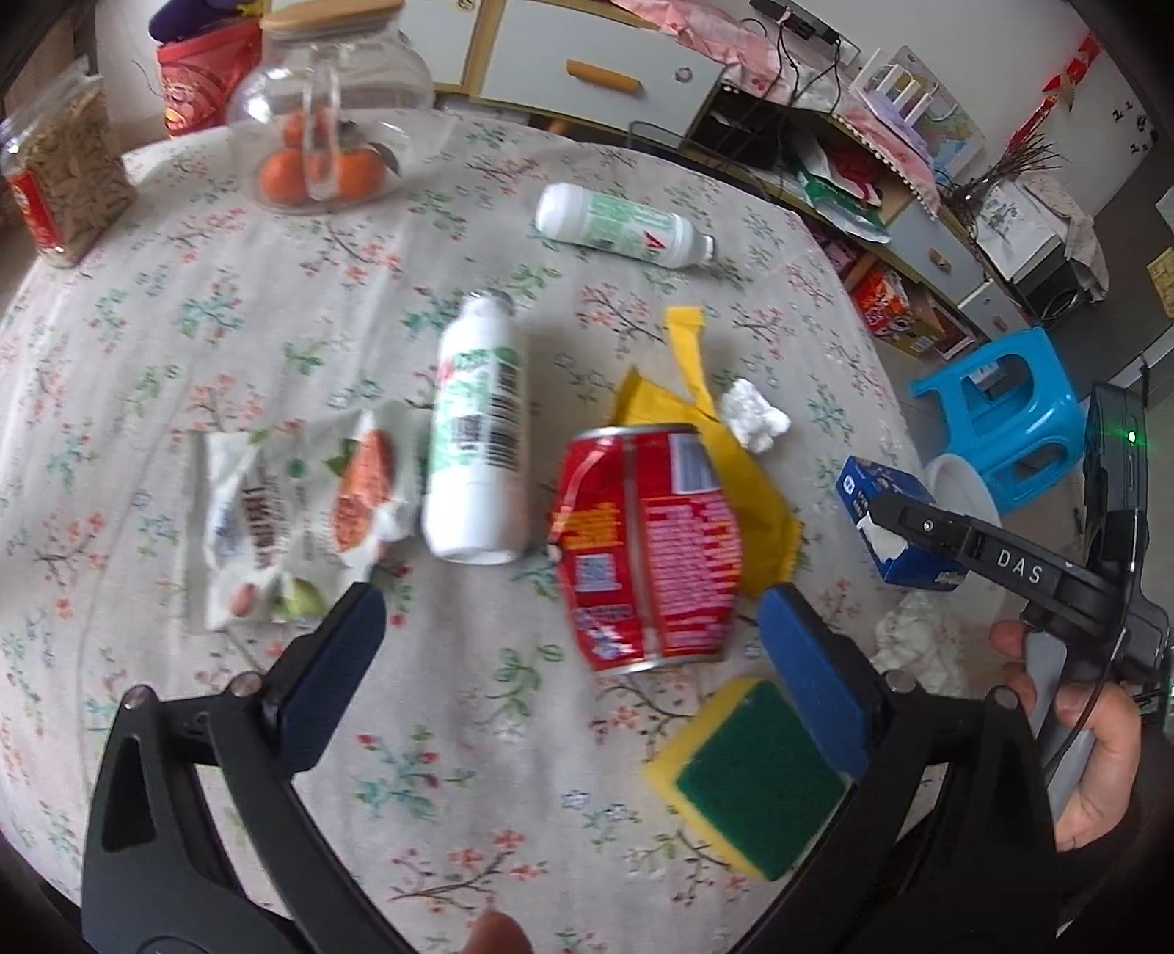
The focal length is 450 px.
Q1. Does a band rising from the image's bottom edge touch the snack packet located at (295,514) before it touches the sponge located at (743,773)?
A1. no

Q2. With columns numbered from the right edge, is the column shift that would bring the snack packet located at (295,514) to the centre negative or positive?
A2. negative

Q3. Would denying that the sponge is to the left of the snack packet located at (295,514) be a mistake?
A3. no

